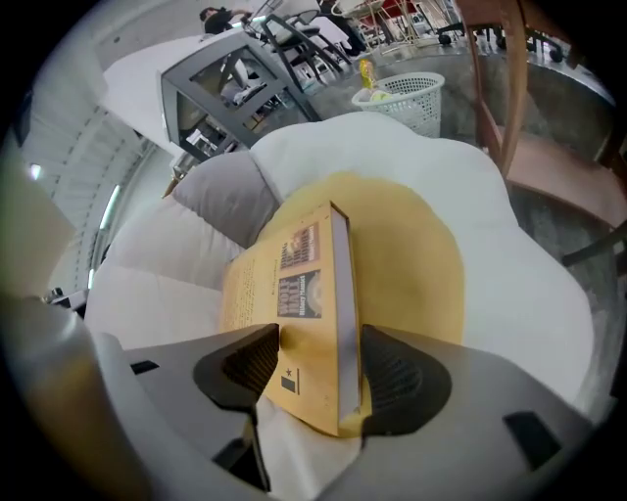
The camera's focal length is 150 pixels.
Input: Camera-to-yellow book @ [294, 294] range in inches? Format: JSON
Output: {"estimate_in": 4.3}
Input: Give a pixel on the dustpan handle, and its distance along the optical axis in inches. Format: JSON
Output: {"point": null, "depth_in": null}
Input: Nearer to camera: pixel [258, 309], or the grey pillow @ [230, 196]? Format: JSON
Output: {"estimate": "pixel [258, 309]"}
